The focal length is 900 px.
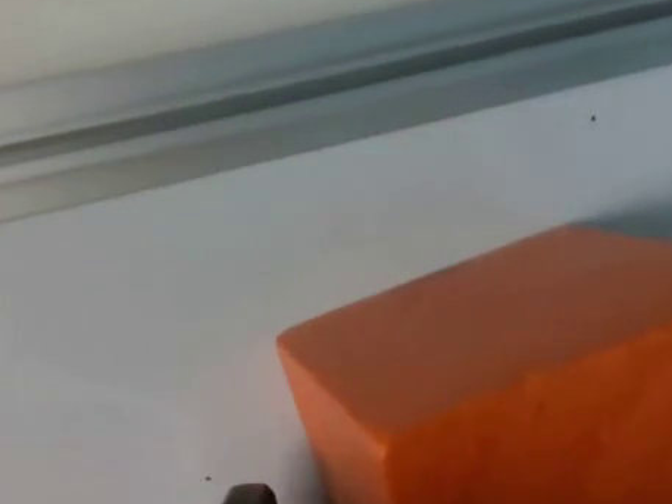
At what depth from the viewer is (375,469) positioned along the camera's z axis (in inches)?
3.49

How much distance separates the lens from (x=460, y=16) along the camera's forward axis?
14.0 cm

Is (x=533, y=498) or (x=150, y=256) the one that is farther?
(x=150, y=256)

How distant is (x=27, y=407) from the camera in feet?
0.42

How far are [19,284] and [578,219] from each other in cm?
8.7

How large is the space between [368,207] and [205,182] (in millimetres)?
25

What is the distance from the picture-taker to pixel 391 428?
0.286ft

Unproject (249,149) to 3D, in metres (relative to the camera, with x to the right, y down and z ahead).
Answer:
(-0.013, -0.015, 0.134)

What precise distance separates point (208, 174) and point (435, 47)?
0.04 meters

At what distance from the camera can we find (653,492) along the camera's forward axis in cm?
9.4

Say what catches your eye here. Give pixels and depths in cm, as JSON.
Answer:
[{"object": "orange cube", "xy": [552, 420], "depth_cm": 9.0}]

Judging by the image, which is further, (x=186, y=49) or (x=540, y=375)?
(x=186, y=49)

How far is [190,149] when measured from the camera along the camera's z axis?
13.2 cm

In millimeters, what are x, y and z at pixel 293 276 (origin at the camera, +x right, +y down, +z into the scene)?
(-7, 4, 137)

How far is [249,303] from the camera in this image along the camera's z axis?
0.447 ft

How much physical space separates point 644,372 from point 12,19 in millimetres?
94

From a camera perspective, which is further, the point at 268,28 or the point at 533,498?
the point at 268,28

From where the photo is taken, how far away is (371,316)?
13.1cm
